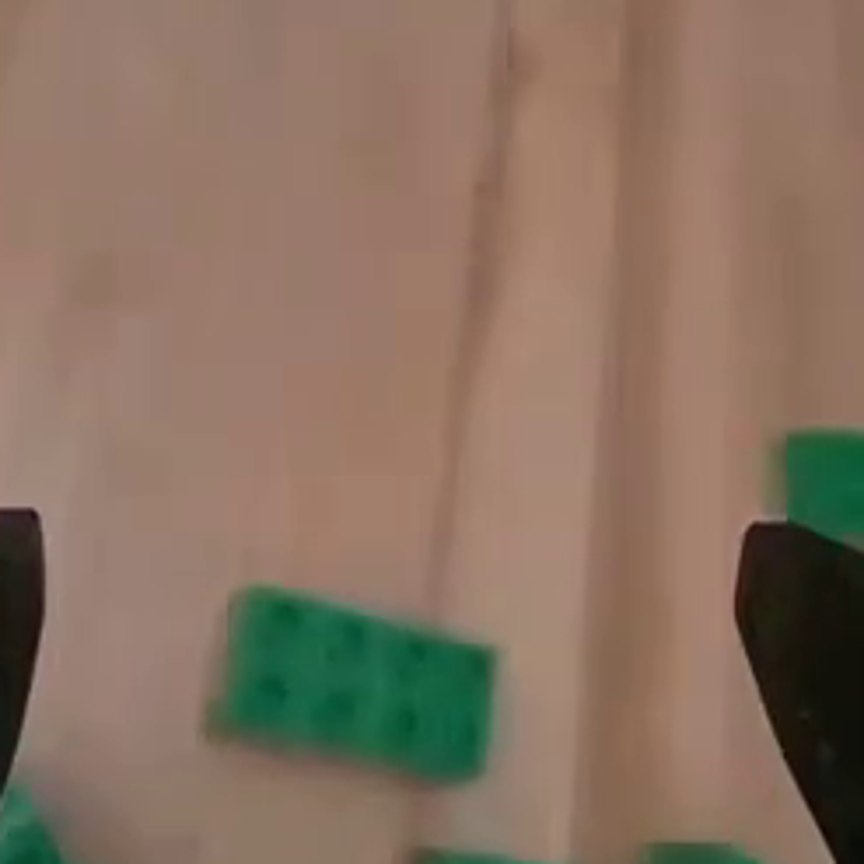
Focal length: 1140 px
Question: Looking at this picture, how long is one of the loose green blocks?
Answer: 0.06 m

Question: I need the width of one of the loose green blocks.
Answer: 0.03 m

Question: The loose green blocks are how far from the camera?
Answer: 0.26 m

